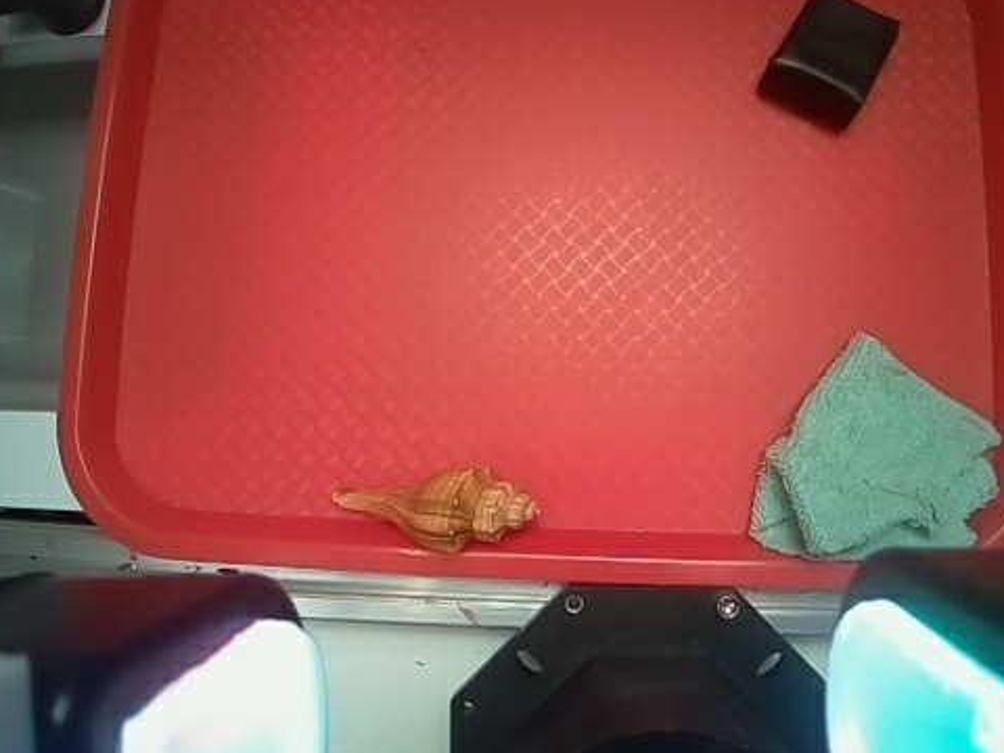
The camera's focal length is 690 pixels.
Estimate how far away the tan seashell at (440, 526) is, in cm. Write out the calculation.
Actual span ≈ 3.0 cm
Endpoints: (431, 479), (446, 553)
Span in the image = √((446 − 431)² + (553 − 479)²) = 76 px
Depth = focal length × actual span / span in the image = 690 × 3.0 / 76 = 27.2 cm
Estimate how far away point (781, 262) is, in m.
0.30
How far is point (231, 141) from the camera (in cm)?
31.4
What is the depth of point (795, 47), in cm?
29.4
